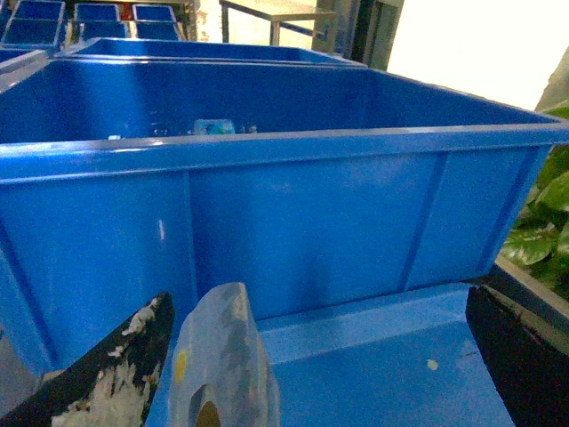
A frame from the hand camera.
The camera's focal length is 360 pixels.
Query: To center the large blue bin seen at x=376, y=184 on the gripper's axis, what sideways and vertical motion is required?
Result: Right by 2.1 inches, down by 1.5 inches.
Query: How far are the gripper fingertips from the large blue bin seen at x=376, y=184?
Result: 6.7 inches.
